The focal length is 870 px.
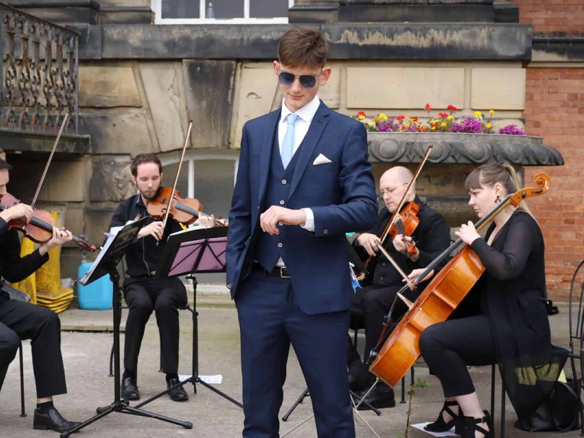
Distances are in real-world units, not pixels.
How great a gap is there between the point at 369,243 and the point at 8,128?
3277 mm

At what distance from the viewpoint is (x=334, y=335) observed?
10.4 feet

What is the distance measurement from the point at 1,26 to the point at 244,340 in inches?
185

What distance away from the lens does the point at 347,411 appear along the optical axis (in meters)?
3.17

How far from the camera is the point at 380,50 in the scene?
25.5 feet

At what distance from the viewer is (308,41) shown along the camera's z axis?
301 centimetres

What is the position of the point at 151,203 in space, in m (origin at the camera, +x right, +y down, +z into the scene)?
(-0.92, -0.10, 5.69)

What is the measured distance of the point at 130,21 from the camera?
26.8ft

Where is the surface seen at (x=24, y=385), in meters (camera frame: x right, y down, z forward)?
(-1.68, 1.04, 5.45)

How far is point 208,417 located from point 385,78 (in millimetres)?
4037

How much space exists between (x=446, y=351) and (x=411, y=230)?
1299 mm

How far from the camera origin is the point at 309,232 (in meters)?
3.09

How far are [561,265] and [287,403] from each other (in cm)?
488

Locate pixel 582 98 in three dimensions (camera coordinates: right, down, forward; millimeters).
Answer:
(2925, -1212, 8808)

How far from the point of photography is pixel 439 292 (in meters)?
4.11

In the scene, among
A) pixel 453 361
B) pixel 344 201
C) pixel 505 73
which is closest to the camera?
pixel 344 201

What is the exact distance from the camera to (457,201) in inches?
244

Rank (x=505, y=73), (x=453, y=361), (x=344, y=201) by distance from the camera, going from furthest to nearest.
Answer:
(x=505, y=73), (x=453, y=361), (x=344, y=201)

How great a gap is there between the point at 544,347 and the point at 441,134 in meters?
2.38

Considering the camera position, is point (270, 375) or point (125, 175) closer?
point (270, 375)

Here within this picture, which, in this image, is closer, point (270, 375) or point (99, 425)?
point (270, 375)

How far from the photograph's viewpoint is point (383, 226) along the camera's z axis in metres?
5.63

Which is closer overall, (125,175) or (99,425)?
(99,425)
